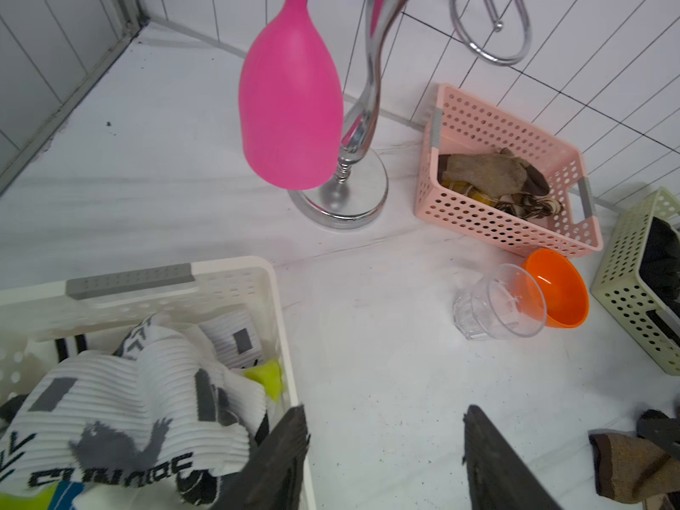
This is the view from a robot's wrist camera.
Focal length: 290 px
For point x=665, y=273 versus point x=395, y=354, the deeper object is point x=665, y=273.
In this image, the depth of point x=148, y=446 is roughly 19.2 cm.
From the viewpoint of this photo, point x=94, y=188 is 34.2 cm away.
The distance separating point x=363, y=255 and point x=384, y=345 is roughly 11.3 cm.
